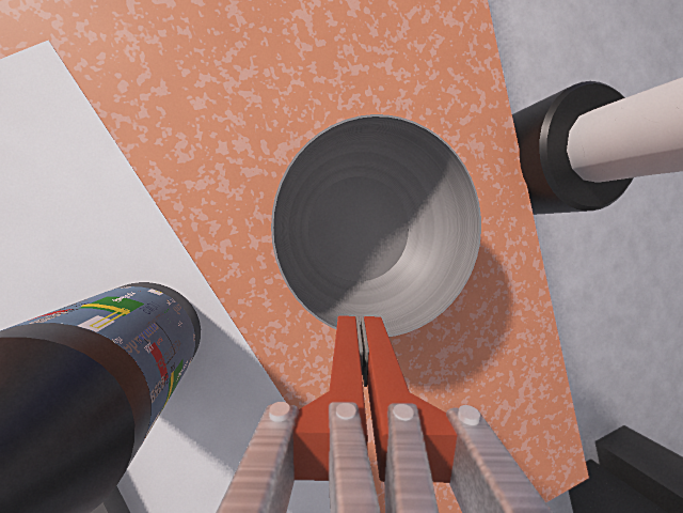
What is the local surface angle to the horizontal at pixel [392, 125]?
86 deg
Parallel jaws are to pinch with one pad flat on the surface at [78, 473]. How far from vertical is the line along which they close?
58 deg
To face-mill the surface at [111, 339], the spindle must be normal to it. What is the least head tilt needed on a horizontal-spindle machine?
1 deg
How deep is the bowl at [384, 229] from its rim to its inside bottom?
1.7 inches
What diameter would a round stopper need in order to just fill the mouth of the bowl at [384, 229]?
4.3 inches
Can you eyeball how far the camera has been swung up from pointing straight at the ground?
14 deg
